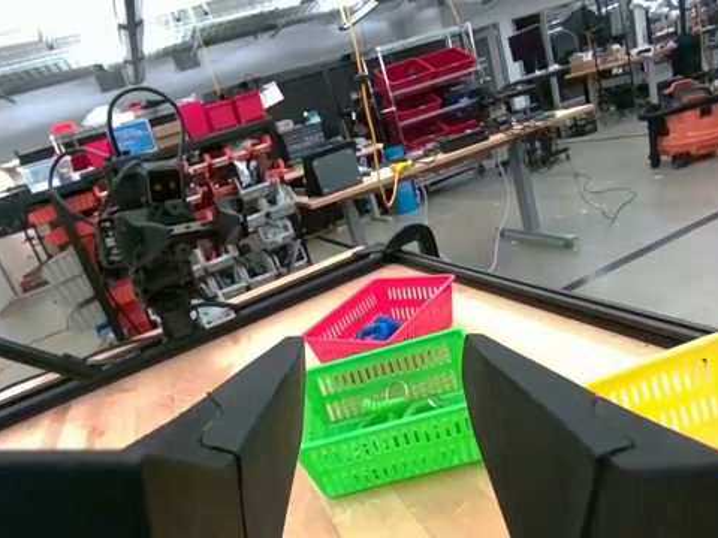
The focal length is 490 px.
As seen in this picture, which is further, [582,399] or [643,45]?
[643,45]

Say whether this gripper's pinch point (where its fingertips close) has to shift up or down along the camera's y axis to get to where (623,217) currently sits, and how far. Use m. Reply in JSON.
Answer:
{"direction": "up", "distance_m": 0.344}

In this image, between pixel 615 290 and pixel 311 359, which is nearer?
pixel 311 359

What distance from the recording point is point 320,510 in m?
0.339

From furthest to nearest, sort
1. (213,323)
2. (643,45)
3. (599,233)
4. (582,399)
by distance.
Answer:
(643,45) > (599,233) > (213,323) > (582,399)

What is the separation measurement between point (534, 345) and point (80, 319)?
277.6 centimetres

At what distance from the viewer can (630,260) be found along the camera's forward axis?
99.64 inches

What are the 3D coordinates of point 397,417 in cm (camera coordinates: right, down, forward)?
(3.2, 12.9, 41.8)

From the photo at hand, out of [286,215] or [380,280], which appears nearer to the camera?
[380,280]

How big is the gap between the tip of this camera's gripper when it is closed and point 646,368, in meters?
0.269

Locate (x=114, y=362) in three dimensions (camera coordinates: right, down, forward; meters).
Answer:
(-0.363, 0.139, 0.693)

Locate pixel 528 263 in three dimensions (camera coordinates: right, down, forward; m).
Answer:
(0.984, -0.030, 2.857)

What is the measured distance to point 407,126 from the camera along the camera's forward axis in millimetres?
5104

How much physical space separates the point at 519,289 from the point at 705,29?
5.384m

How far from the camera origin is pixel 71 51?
421.4 centimetres

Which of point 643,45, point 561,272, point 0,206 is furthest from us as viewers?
point 643,45

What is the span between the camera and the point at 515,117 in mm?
2932

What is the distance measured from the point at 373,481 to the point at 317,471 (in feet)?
0.133

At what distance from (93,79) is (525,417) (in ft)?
18.026

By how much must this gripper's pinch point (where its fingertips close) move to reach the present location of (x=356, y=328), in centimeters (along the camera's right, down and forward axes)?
(-0.8, 4.9, 44.7)

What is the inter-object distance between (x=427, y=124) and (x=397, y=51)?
80.4 centimetres

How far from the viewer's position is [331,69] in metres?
4.860

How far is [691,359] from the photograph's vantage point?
1.024ft

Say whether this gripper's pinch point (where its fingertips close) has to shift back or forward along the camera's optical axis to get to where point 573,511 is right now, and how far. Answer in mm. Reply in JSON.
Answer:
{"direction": "back", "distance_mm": 43}

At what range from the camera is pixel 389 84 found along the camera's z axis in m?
4.932

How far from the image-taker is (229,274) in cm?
235.8

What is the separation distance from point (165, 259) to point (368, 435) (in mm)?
469
